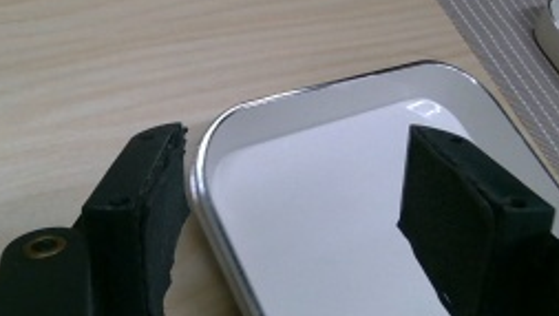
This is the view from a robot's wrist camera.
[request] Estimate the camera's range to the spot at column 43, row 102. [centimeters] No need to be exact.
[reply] 16 centimeters.
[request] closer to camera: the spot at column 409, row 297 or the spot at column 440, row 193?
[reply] The spot at column 440, row 193.
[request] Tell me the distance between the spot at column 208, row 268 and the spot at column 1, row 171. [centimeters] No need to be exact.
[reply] 7 centimeters.
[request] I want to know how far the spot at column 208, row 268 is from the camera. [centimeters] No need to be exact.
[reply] 16 centimeters.
